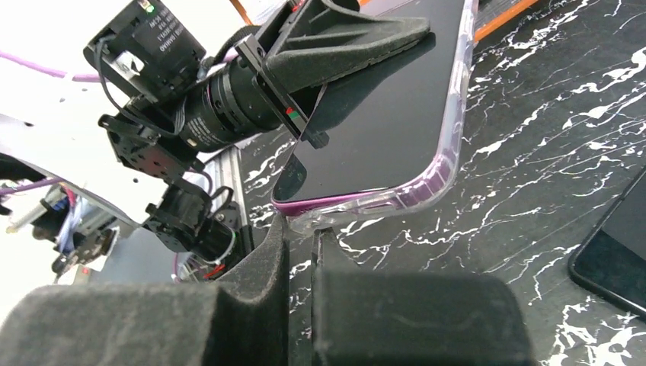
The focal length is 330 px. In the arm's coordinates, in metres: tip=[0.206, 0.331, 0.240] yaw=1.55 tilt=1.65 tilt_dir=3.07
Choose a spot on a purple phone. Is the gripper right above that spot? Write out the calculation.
Purple phone: at (388, 113)
Spot straight below the gripper: (306, 225)
Gap right in the picture ≈ 0.052 m
Gap up in the picture ≈ 0.015 m
Picture right, in the arm's axes = (cos(yaw), sin(yaw)) = (cos(1.55), sin(1.55)) = (0.021, 1.000)
Picture up, in the arm's axes = (-sin(yaw), cos(yaw)) = (-1.000, 0.021)
Move = gap right · picture right + gap up · picture up = 0.052 · (0.021, 1.000) + 0.015 · (-1.000, 0.021) = (-0.014, 0.052) m
Goal = tip + move = (0.206, 0.331) + (-0.014, 0.052) = (0.192, 0.383) m
Distance to move = √((-0.014)² + 0.052²) = 0.054 m
Lined up (within 0.02 m)? 0.054 ≥ 0.02, so no
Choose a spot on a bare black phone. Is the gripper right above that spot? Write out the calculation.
Bare black phone: at (606, 264)
Spot straight below the gripper: (306, 225)
Gap right in the picture ≈ 0.150 m
Gap up in the picture ≈ 0.043 m, ignoring height (the point only appears below the landing spot because of the viewpoint)
Picture right, in the arm's axes = (cos(yaw), sin(yaw)) = (cos(1.55), sin(1.55)) = (0.021, 1.000)
Picture up, in the arm's axes = (-sin(yaw), cos(yaw)) = (-1.000, 0.021)
Move = gap right · picture right + gap up · picture up = 0.150 · (0.021, 1.000) + 0.043 · (-1.000, 0.021) = (-0.040, 0.151) m
Goal = tip + move = (0.206, 0.331) + (-0.040, 0.151) = (0.166, 0.482) m
Distance to move = √((-0.040)² + 0.151²) = 0.156 m
Lined up (within 0.02 m)? 0.156 ≥ 0.02, so no
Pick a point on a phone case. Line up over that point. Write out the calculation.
Phone case: at (411, 197)
Spot straight below the gripper: (306, 225)
Gap right in the picture ≈ 0.052 m
Gap up in the picture ≈ -0.028 m, ignoring height (the point only appears above the landing spot because of the viewpoint)
Picture right, in the arm's axes = (cos(yaw), sin(yaw)) = (cos(1.55), sin(1.55)) = (0.021, 1.000)
Picture up, in the arm's axes = (-sin(yaw), cos(yaw)) = (-1.000, 0.021)
Move = gap right · picture right + gap up · picture up = 0.052 · (0.021, 1.000) + (-0.028) · (-1.000, 0.021) = (0.029, 0.051) m
Goal = tip + move = (0.206, 0.331) + (0.029, 0.051) = (0.235, 0.382) m
Distance to move = √(0.029² + 0.051²) = 0.059 m
Lined up before moving (within 0.02 m)? 0.059 ≥ 0.02, so no
